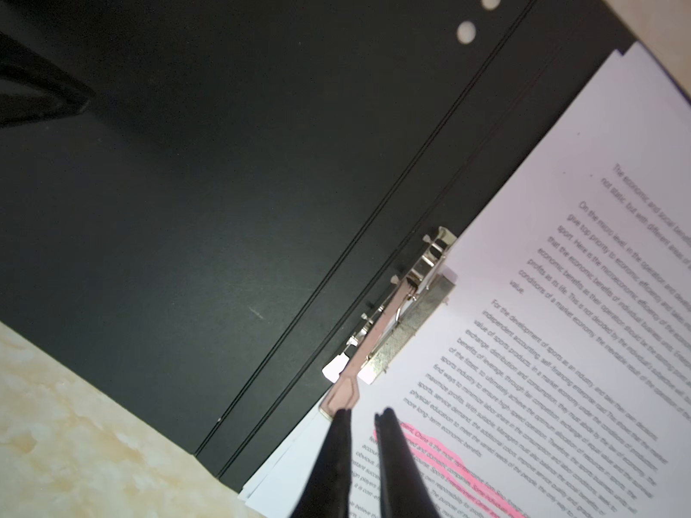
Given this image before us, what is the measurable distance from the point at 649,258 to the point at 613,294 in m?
0.022

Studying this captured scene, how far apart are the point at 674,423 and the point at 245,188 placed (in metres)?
0.259

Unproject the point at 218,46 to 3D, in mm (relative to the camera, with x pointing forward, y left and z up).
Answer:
(136, 57, 90)

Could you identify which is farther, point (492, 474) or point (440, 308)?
point (492, 474)

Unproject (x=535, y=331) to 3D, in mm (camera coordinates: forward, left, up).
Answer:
(146, -99, -36)

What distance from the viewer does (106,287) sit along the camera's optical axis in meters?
0.173

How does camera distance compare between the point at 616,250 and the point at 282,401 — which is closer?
the point at 616,250

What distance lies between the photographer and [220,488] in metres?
0.201

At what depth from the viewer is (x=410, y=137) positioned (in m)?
0.134

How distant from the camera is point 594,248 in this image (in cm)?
13.3

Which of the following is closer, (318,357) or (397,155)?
(397,155)

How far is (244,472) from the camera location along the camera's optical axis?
0.190 meters

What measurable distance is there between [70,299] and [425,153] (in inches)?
8.30

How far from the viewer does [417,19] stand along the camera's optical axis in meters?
0.123

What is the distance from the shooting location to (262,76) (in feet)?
0.448

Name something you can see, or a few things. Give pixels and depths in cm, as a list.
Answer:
- metal spine clip [404,309]: 14.7 cm

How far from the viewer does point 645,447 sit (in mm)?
153

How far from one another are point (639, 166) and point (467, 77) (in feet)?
0.282
